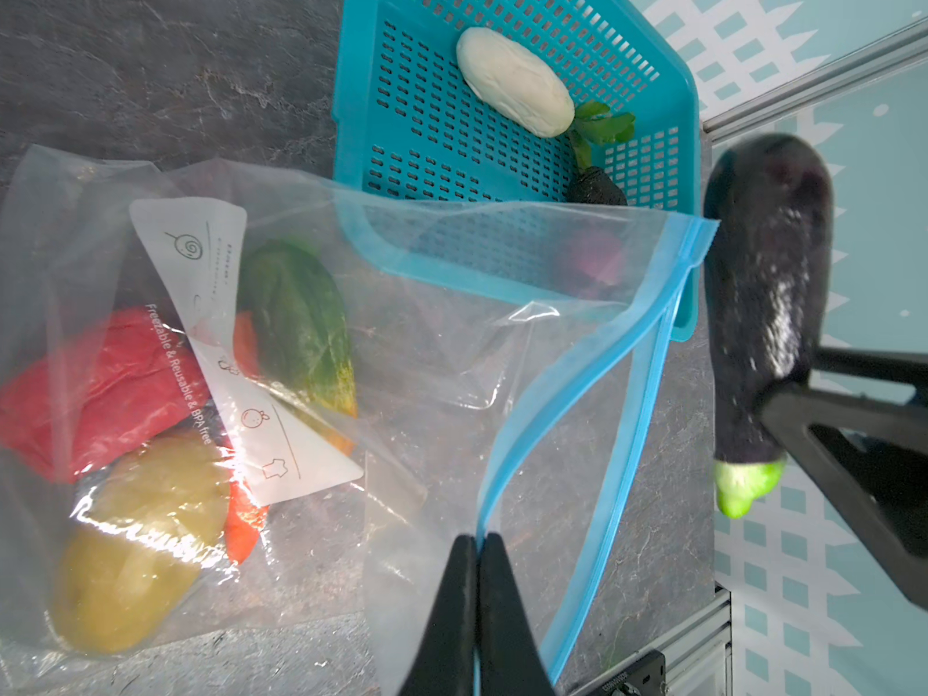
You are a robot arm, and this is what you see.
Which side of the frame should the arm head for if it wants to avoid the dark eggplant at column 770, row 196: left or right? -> left
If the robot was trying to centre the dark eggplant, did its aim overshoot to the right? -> no
